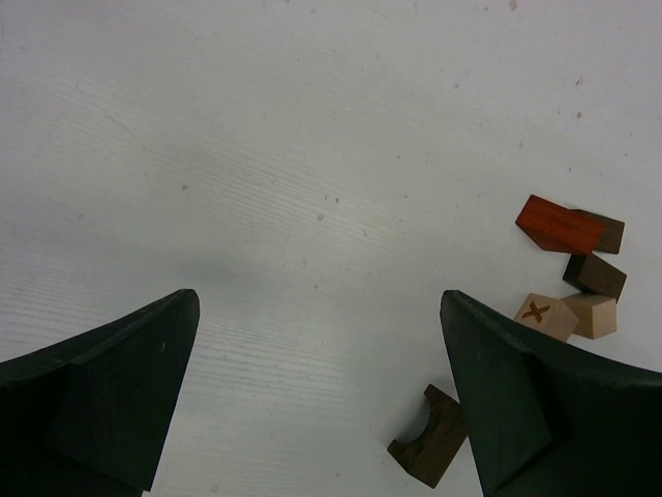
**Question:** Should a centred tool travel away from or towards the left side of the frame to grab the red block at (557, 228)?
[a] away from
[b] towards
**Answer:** a

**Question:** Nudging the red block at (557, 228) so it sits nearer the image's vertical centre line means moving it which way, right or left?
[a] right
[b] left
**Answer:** b

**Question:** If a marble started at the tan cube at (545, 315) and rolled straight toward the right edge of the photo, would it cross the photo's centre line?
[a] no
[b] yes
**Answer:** a

